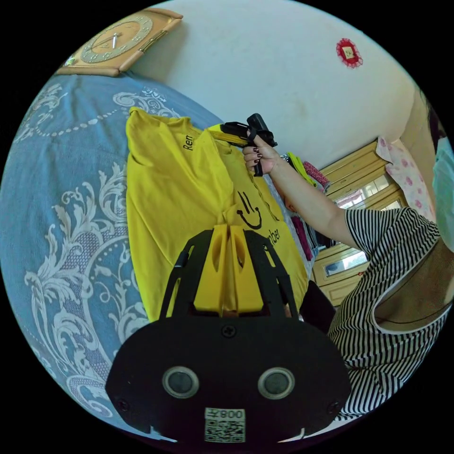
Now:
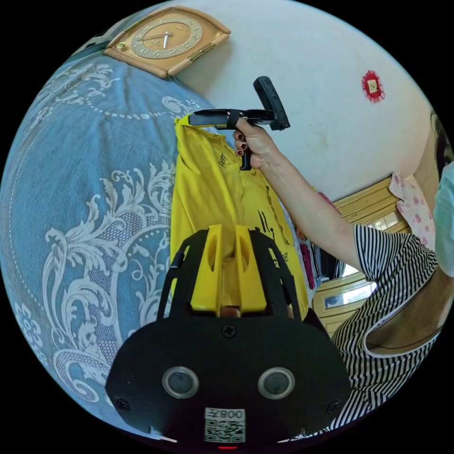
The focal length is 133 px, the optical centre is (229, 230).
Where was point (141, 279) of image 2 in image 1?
[109, 300]
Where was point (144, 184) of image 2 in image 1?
[95, 197]
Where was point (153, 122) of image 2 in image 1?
[102, 125]
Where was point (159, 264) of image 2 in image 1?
[124, 280]
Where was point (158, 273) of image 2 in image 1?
[126, 289]
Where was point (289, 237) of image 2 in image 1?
[278, 212]
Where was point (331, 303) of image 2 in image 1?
[332, 270]
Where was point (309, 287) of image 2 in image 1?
[307, 259]
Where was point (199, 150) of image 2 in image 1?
[155, 139]
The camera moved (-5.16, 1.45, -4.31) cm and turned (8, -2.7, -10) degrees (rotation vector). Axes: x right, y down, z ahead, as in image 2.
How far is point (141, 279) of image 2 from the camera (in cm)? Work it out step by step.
Same point in image 1: (109, 300)
Lens distortion: too large to triangulate
Estimated depth: about 16.8 cm
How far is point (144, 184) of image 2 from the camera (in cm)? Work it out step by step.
Same point in image 1: (95, 197)
Lens distortion: too large to triangulate
Estimated depth: about 22.1 cm
